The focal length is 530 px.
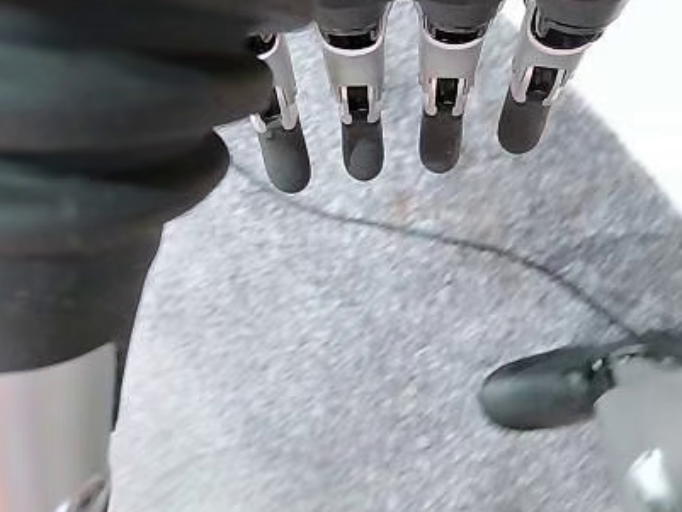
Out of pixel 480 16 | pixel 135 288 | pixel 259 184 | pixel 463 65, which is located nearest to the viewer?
pixel 135 288

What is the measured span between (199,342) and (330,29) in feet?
1.838

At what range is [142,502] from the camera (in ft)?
2.194

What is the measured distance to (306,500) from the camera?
1.933 feet

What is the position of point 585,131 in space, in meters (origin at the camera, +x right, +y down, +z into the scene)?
(0.240, -0.122, 0.517)

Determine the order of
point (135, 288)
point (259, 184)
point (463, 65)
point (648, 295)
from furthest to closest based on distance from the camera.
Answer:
point (259, 184), point (648, 295), point (463, 65), point (135, 288)

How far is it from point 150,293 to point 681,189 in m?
0.582

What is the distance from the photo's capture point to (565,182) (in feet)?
1.703

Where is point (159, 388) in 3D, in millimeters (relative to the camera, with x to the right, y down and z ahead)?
(-217, 160, 664)

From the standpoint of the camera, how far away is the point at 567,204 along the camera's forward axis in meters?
0.517

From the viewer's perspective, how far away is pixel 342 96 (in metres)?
0.156

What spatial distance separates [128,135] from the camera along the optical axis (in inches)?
2.16

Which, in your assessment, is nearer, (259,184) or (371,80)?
(371,80)

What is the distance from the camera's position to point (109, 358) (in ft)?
0.219

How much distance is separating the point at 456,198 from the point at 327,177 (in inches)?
5.78

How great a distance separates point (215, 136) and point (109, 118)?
18 millimetres

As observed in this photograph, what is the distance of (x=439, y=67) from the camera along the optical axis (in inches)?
5.64

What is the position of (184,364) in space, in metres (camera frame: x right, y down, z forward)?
(-0.184, 0.129, 0.651)

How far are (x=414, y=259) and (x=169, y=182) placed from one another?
0.512 meters

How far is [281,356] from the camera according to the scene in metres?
0.607

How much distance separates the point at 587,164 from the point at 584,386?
21.5 centimetres

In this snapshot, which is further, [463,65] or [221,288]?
[221,288]

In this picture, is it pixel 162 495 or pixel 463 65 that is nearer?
pixel 463 65
